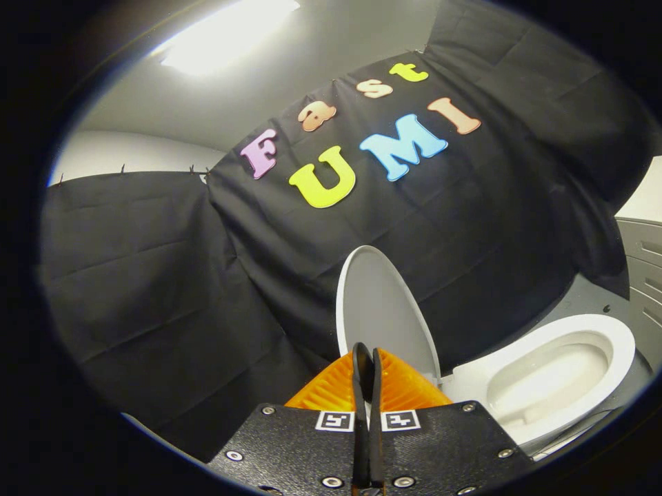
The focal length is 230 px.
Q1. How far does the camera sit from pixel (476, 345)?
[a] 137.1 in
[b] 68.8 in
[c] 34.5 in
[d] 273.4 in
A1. [c]

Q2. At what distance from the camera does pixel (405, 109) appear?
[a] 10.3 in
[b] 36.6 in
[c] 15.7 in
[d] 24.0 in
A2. [b]

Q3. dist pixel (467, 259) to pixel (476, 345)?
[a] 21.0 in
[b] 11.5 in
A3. [a]

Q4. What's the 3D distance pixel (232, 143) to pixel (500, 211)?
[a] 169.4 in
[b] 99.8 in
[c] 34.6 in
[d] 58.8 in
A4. [b]

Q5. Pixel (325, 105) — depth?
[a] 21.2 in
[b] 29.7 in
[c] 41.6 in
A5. [c]

